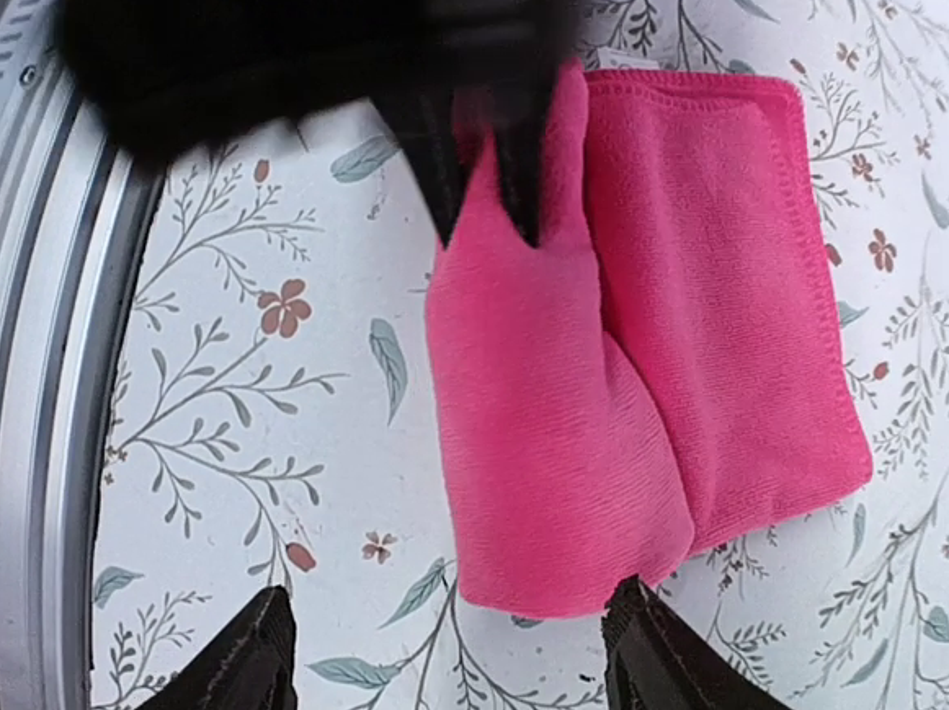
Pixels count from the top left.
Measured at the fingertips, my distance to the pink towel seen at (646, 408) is 70 millimeters.
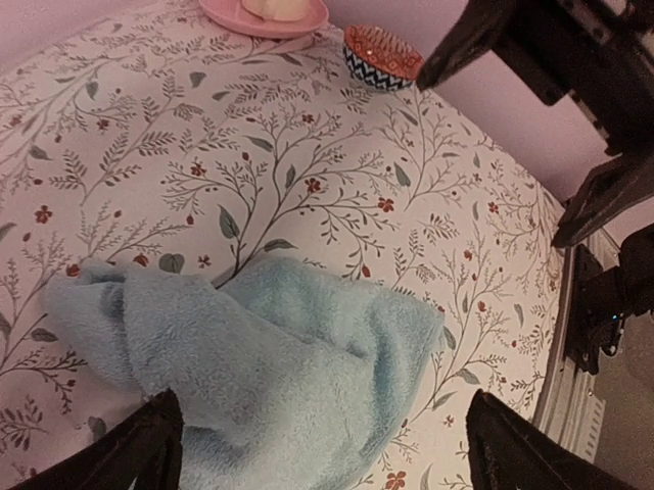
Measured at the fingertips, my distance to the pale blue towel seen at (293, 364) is 86 millimeters.
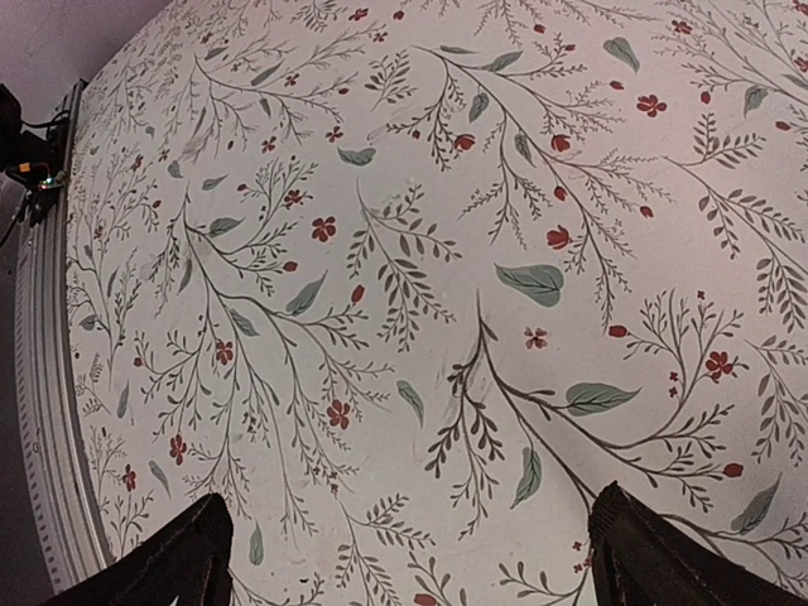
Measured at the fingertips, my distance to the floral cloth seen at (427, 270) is 138 millimeters.
